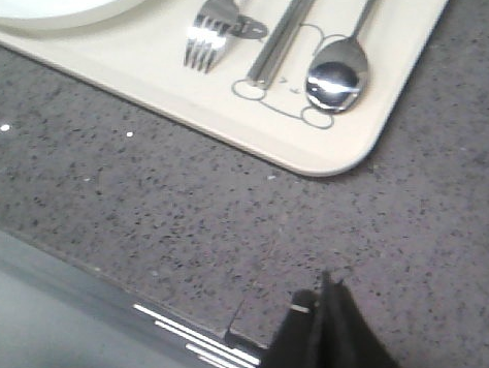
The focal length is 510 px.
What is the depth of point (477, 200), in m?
0.283
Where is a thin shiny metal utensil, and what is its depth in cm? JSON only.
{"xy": [218, 14], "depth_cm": 31.9}
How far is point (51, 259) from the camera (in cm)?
27.6
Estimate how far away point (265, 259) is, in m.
0.267
